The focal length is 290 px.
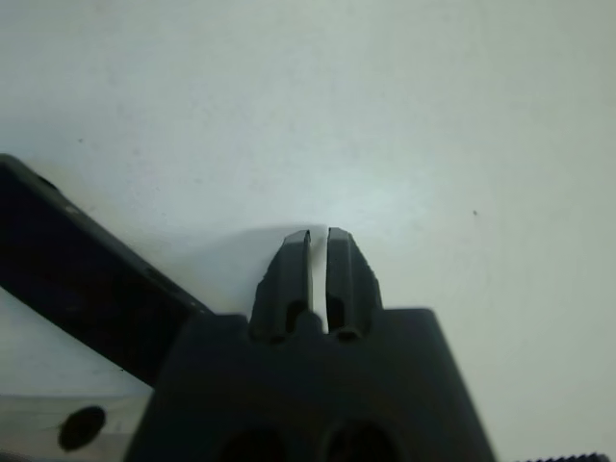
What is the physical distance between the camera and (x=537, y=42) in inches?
5.82

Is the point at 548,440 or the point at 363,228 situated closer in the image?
the point at 363,228

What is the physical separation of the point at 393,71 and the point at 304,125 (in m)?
0.048

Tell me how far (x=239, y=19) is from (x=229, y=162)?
0.050 m

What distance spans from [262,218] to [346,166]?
0.139ft

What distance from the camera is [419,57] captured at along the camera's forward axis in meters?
0.127

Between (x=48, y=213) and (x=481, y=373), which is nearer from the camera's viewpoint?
(x=48, y=213)

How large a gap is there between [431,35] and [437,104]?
0.097 feet

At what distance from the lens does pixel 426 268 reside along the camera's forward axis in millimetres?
145

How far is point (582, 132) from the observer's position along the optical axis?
0.548 ft

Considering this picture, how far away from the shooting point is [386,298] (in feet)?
0.457

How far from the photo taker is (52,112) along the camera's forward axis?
0.088 m

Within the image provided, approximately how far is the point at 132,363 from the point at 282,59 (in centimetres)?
12.1

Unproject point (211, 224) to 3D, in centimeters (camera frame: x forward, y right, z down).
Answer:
(10.8, -4.0, -0.8)

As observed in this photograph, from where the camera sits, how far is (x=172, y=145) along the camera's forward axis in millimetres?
101

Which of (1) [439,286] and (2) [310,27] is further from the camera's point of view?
(1) [439,286]

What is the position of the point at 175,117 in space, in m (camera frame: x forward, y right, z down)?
(0.100, -0.050, -0.045)

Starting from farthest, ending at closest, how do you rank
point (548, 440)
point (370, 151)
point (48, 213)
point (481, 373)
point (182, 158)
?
point (548, 440) > point (481, 373) > point (370, 151) > point (182, 158) > point (48, 213)

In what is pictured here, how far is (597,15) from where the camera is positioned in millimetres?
161

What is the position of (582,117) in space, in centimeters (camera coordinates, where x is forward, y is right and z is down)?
(16.6, 15.8, -7.7)

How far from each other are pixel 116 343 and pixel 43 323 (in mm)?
27

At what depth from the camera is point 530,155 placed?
156 mm

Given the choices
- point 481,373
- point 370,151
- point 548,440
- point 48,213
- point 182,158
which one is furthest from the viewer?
point 548,440
